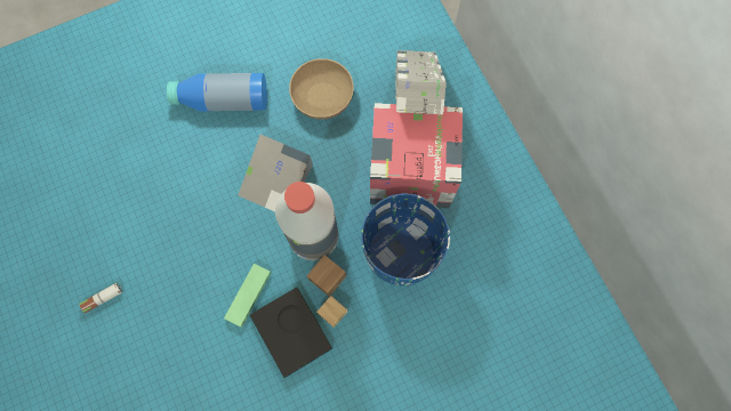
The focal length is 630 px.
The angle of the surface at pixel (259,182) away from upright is 65 degrees.
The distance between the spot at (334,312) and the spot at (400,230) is 13.5 cm.
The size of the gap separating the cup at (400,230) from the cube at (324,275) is 2.9 cm.
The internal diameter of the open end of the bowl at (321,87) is 8.1 cm.
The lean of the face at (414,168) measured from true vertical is 90 degrees.
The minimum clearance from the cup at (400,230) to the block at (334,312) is 5.4 cm.
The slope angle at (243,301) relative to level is 1 degree.
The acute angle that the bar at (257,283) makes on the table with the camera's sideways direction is 64 degrees.
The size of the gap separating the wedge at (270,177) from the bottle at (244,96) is 4.0 cm.
